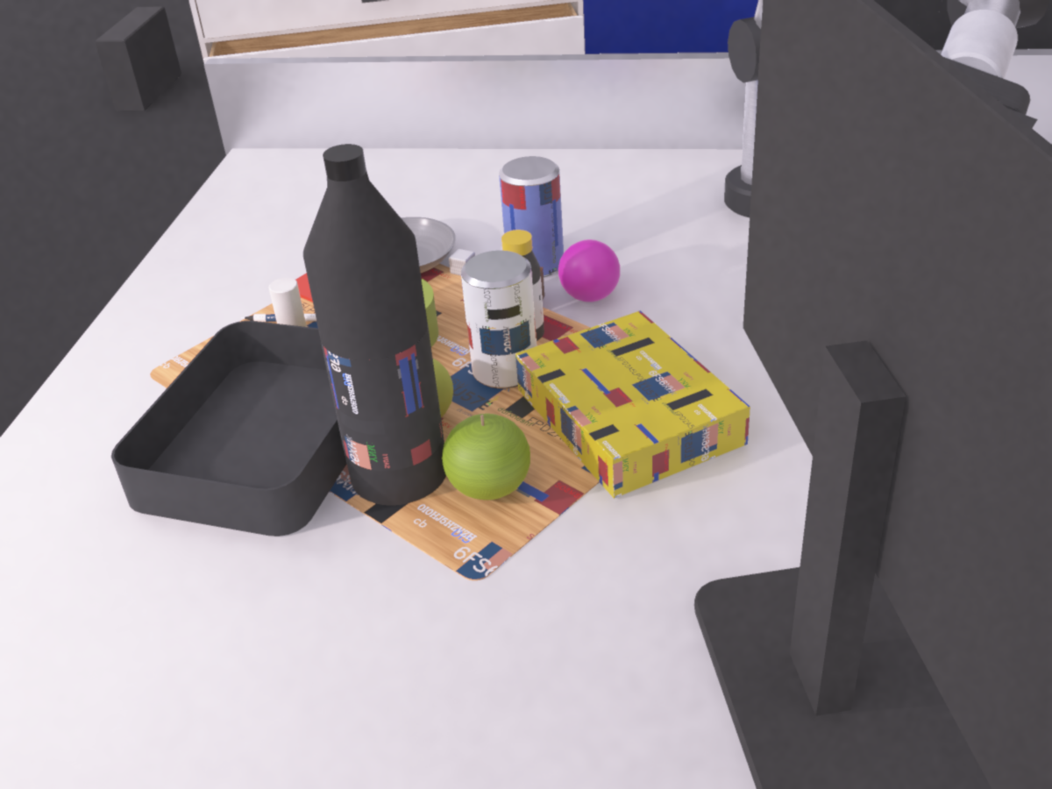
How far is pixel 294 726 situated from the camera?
0.802m

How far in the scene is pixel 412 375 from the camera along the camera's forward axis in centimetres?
91.0

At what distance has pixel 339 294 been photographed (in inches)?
33.52

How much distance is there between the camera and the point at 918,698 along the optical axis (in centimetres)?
77.5

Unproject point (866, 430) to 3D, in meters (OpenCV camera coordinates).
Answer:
(0.187, 0.020, 0.618)

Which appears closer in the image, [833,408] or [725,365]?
[833,408]

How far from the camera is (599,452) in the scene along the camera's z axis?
3.156 ft

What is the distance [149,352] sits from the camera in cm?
119.9

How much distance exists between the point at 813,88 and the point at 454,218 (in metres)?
0.756

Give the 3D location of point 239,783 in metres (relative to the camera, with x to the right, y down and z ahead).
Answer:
(-0.195, 0.265, 0.767)

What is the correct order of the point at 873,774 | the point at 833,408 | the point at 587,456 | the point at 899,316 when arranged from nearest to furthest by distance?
the point at 899,316 < the point at 833,408 < the point at 873,774 < the point at 587,456

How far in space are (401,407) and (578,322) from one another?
0.324 m

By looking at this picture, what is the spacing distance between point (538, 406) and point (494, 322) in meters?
0.090

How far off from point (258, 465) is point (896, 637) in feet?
1.859

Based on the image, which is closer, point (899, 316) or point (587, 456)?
point (899, 316)

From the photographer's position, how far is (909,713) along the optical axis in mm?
765

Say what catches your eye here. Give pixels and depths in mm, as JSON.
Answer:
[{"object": "bin", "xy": [238, 435], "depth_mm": 1067}, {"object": "box", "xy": [631, 402], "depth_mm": 1000}]

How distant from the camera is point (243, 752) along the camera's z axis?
787 millimetres
